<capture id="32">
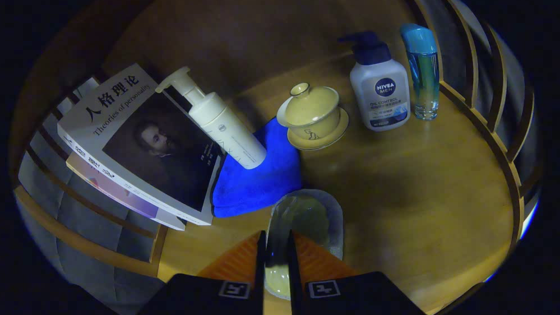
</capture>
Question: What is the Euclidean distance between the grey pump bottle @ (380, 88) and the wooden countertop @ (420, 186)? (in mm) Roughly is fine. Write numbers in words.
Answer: One hundred eighteen millimetres.

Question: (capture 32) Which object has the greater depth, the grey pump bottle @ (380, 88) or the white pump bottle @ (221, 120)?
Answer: The white pump bottle.

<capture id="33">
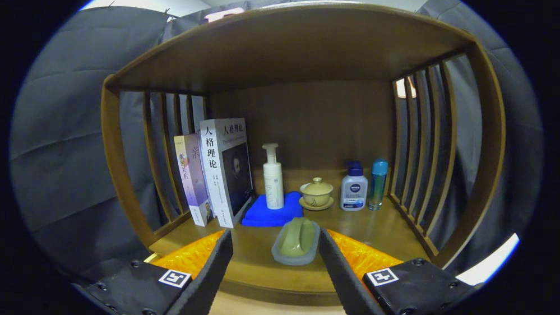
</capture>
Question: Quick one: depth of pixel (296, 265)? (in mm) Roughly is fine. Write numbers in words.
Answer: Two hundred forty-three millimetres.

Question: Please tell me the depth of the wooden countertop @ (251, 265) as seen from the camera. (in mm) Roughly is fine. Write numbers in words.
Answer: Two hundred forty-seven millimetres.

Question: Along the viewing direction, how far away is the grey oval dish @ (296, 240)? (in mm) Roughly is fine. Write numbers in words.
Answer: Two hundred fifty-seven millimetres.

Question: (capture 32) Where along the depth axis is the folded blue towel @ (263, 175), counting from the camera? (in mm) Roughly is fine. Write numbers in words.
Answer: Two hundred twenty-seven millimetres.

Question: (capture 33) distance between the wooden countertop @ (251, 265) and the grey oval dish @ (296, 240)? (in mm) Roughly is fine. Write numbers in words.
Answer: Ninety-one millimetres.

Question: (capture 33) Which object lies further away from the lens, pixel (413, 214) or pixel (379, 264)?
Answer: Pixel (413, 214).

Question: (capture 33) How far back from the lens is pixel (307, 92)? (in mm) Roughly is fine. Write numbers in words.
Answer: Four hundred fifty-three millimetres.

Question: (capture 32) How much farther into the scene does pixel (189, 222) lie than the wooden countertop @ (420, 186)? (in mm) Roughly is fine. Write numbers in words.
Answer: One hundred twenty-two millimetres.

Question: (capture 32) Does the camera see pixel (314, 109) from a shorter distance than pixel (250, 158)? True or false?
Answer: True.

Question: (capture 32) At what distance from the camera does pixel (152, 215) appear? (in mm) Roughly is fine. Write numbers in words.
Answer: Two hundred eleven millimetres.

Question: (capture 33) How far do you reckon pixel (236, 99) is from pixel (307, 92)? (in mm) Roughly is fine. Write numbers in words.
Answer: Two hundred millimetres.

